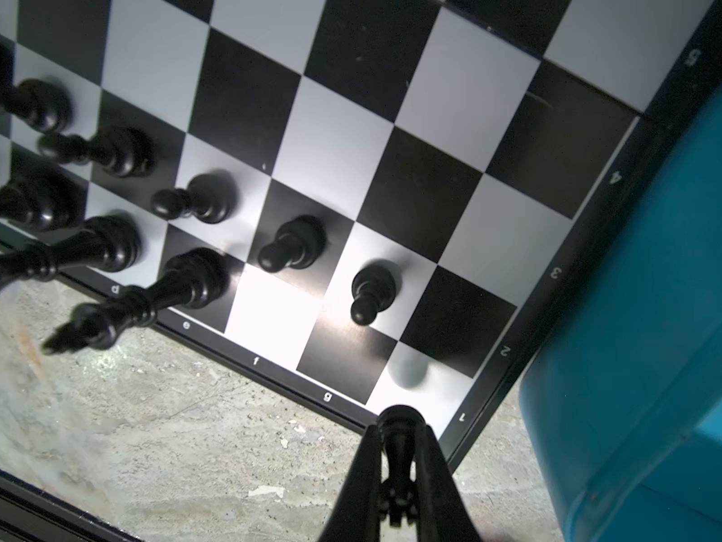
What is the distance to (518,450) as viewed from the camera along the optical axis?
134mm

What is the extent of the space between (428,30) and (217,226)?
9.2cm

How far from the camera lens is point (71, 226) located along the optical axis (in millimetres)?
131

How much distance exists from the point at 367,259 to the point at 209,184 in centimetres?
5.7

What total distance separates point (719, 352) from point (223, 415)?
0.190 m

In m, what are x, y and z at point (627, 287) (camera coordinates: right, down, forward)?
(0.080, 0.005, 0.083)

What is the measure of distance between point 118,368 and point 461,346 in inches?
6.84

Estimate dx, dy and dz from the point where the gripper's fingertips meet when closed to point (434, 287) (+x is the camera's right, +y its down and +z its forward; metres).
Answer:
(0.016, -0.044, 0.011)

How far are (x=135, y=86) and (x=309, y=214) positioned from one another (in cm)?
6.9

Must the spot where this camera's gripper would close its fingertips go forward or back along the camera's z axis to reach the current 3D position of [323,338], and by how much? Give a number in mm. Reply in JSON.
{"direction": "forward", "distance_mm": 26}

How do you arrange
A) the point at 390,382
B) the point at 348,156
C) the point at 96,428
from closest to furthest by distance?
the point at 348,156 < the point at 390,382 < the point at 96,428

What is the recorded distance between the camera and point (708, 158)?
7.1cm

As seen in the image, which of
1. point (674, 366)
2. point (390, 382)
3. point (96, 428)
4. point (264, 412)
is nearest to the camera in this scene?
point (674, 366)

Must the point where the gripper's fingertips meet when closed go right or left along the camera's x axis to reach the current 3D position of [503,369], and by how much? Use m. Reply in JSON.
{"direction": "right", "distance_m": 0.043}

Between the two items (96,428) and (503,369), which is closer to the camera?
(503,369)

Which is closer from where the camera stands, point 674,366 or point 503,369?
point 674,366

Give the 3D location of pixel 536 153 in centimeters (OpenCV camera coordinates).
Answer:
(5.4, -3.3, 8.7)

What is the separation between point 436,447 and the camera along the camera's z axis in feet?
0.263

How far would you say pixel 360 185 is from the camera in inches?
3.99

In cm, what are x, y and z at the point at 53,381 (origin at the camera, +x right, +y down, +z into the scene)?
(-16.2, 5.5, 18.5)

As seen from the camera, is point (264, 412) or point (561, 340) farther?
point (264, 412)

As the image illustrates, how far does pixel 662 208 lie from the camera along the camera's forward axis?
8.0cm

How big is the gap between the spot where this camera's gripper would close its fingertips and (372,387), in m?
0.029

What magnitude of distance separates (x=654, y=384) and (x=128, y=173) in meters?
0.166

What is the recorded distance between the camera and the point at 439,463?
74mm

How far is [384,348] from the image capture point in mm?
116

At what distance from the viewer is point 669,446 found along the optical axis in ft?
0.195
